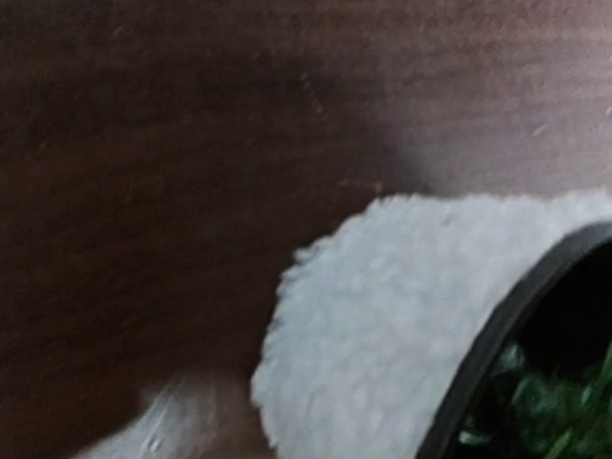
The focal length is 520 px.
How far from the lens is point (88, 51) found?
0.099 meters

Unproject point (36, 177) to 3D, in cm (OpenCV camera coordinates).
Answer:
(-5.6, -1.1, 9.8)

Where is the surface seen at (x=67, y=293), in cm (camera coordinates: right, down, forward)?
(-5.2, 1.3, 10.4)

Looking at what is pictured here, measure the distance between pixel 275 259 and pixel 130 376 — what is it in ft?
0.149

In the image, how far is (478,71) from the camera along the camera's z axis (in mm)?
153

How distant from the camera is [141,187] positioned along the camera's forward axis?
109mm

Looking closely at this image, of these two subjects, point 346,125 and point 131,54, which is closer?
point 131,54

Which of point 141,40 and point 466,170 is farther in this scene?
point 466,170

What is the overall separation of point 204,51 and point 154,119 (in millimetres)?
19

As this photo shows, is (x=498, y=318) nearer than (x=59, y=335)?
Yes

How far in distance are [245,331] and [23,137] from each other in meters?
0.070

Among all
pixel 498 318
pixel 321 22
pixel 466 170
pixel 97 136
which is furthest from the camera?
pixel 466 170

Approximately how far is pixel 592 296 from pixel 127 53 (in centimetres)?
12.4

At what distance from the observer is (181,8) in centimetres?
10.7

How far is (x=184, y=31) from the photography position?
4.26 inches

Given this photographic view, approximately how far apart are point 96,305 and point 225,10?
0.236 feet

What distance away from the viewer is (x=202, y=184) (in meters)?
0.117

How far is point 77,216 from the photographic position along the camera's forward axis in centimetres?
10.3

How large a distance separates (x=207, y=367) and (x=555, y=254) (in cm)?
8.4

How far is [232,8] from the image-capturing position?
0.369ft

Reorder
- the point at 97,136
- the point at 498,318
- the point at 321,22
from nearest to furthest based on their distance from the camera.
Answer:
1. the point at 498,318
2. the point at 97,136
3. the point at 321,22

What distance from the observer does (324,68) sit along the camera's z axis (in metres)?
0.127

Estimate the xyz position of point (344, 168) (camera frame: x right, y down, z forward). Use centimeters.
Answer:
(1.0, -1.6, 13.5)
